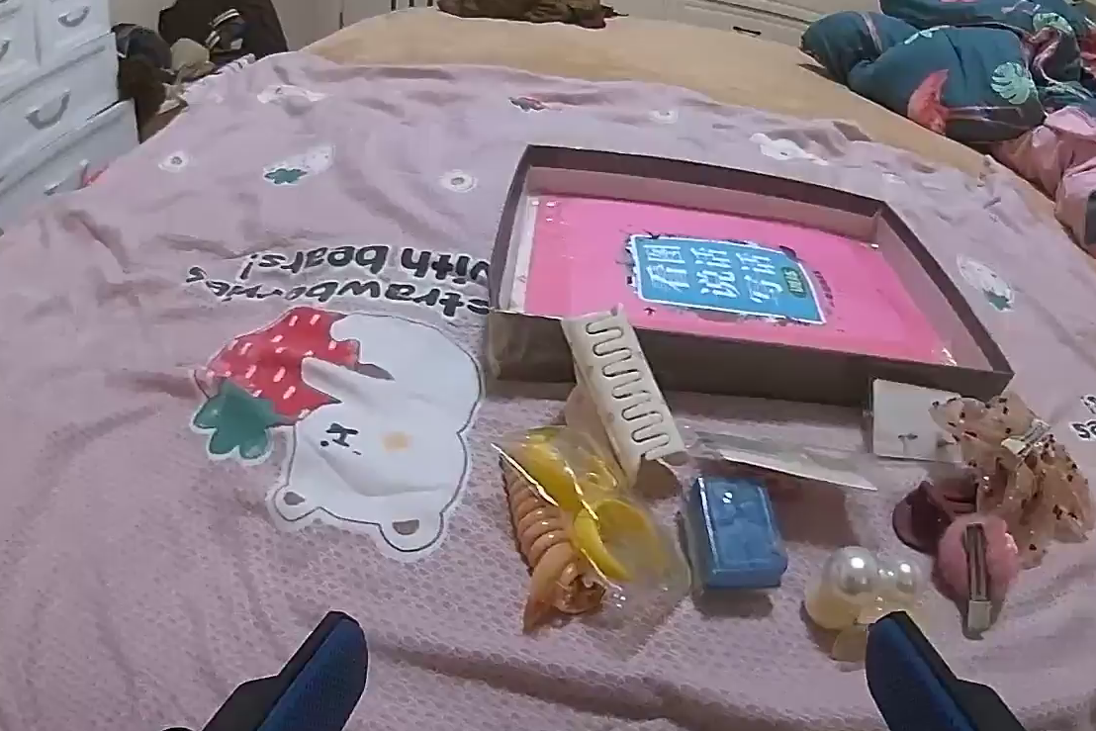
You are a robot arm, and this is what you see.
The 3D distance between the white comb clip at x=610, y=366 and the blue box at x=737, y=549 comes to 89 millimeters.
